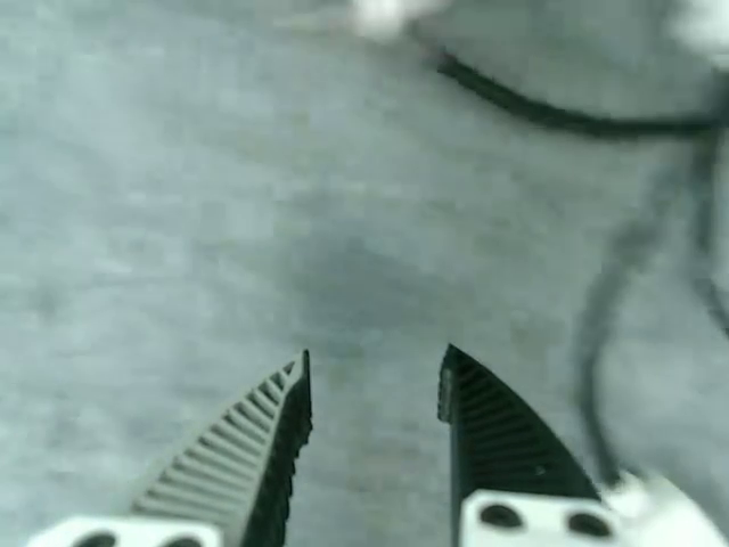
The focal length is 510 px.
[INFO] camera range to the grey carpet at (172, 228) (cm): 12.1
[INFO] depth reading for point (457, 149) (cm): 12.3
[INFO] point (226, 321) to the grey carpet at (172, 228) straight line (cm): 2.6
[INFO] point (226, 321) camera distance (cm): 12.9
